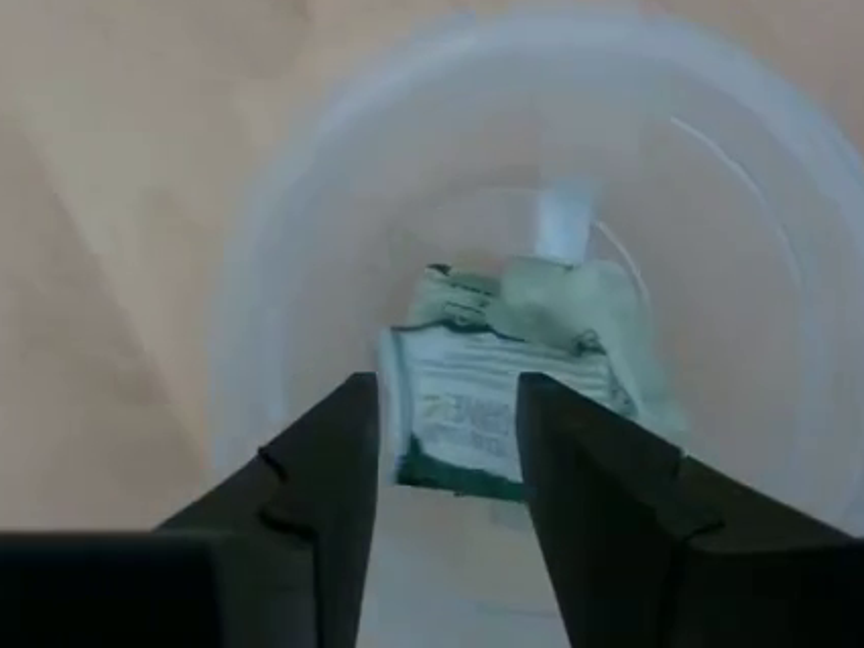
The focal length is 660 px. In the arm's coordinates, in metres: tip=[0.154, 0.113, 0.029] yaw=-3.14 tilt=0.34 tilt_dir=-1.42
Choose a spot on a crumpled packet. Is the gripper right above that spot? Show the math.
Crumpled packet: pixel (545, 299)
Where the gripper would land: (440, 382)
Offset right in the picture ≈ 0.022 m
Offset up in the picture ≈ 0.016 m
Picture right, in the arm's axes = (cos(yaw), sin(yaw)) = (cos(-3.14), sin(-3.14)) = (-1.000, -0.002)
Picture up, in the arm's axes = (-sin(yaw), cos(yaw)) = (0.002, -1.000)
Move = offset right × picture right + offset up × picture up = 0.022 × (-1.000, -0.002) + 0.016 × (0.002, -1.000) = (-0.022, -0.016) m
Goal = tip + move = (0.154, 0.113) + (-0.022, -0.016) = (0.132, 0.097) m
Length of the move = √((-0.022)² + (-0.016)²) = 0.027 m
Lined up (within 0.02 m)? 0.027 ≥ 0.02, so no
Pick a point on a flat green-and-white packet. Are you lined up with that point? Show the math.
Flat green-and-white packet: pixel (464, 405)
Where the gripper would land: (440, 382)
Offset right in the picture ≈ 0.005 m
Offset up in the picture ≈ -0.004 m
Picture right, in the arm's axes = (cos(yaw), sin(yaw)) = (cos(-3.14), sin(-3.14)) = (-1.000, -0.002)
Picture up, in the arm's axes = (-sin(yaw), cos(yaw)) = (0.002, -1.000)
Move = offset right × picture right + offset up × picture up = 0.005 × (-1.000, -0.002) + (-0.004) × (0.002, -1.000) = (-0.005, 0.004) m
Goal = tip + move = (0.154, 0.113) + (-0.005, 0.004) = (0.149, 0.117) m
Length of the move = √((-0.005)² + 0.004²) = 0.006 m
Lined up (within 0.02 m)? 0.006 < 0.02, so yes
